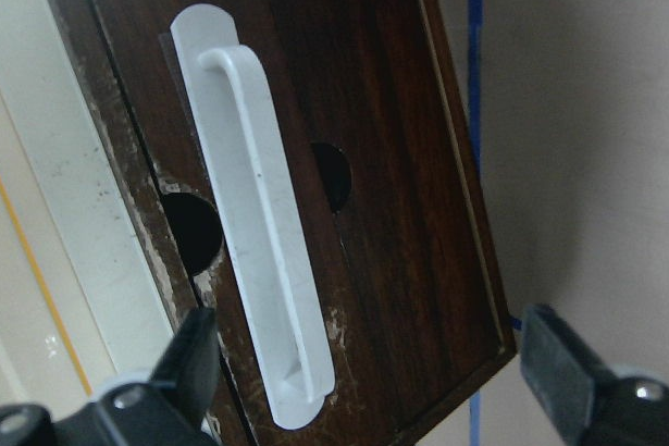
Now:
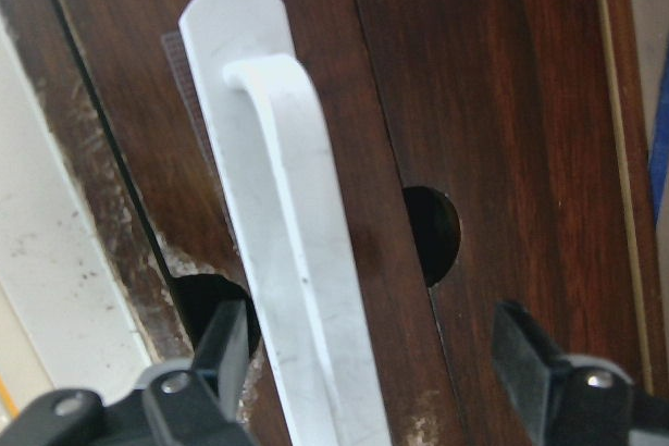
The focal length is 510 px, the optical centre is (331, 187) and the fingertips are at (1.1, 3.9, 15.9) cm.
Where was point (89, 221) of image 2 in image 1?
[107, 152]
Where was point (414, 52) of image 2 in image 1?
[314, 56]
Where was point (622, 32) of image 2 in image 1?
[442, 51]
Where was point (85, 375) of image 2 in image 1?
[98, 267]
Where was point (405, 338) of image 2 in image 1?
[320, 248]
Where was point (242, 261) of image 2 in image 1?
[210, 183]
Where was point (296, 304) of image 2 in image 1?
[249, 211]
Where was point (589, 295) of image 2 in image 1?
[441, 226]
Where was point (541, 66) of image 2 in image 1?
[394, 70]
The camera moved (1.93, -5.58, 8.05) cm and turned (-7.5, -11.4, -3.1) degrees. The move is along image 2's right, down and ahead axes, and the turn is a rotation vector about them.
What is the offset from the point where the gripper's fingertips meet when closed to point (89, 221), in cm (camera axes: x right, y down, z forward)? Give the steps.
Same point in image 1: (107, 152)
Lens distortion: small
Without the rotation = (107, 152) rotated by (7.5, 11.4, 3.1) degrees = (221, 79)
Disparity in y = 79 - 221 = -142 px
Pixels from centre = 79 - 187 = -108 px
Depth = (focal length * move down - pixels from centre * move ahead) / disparity = (510 * (-5.58) - (-108) * 8.05) / (-142) = (-2845.8 - (-869.4)) / (-142) = -1976.4 / (-142) = 13.9 cm
Right of the camera = (x - centre x) * depth / focal length = (89 - 331) * 13.9 / 510 = -6.6 cm
Down from the camera = (y - centre y) * depth / focal length = (221 - 187) * 13.9 / 510 = 0.9 cm
From the fingertips = (right, down, depth) - fingertips = (-6.6, 0.9, 13.9) - (1.1, 3.9, 15.9) = (-7.7, -3.0, -2.0) cm
If I closed now, would that point be between the fingertips? no
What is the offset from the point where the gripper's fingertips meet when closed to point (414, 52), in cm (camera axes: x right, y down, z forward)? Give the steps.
Same point in image 1: (314, 56)
Lens distortion: small
Without the rotation = (314, 56) rotated by (7.5, 11.4, 3.1) degrees = (427, -19)
Disparity in y = -19 - 52 = -71 px
Pixels from centre = -19 - 187 = -206 px
Depth = (focal length * move down - pixels from centre * move ahead) / disparity = (510 * (-5.58) - (-206) * 8.05) / (-71) = (-2845.8 - (-1658.3)) / (-71) = -1187.5 / (-71) = 16.7 cm
Right of the camera = (x - centre x) * depth / focal length = (414 - 331) * 16.7 / 510 = 2.7 cm
Down from the camera = (y - centre y) * depth / focal length = (52 - 187) * 16.7 / 510 = -4.4 cm
From the fingertips = (right, down, depth) - fingertips = (2.7, -4.4, 16.7) - (1.1, 3.9, 15.9) = (1.6, -8.3, 0.8) cm
If I closed now, would that point be between the fingertips? no
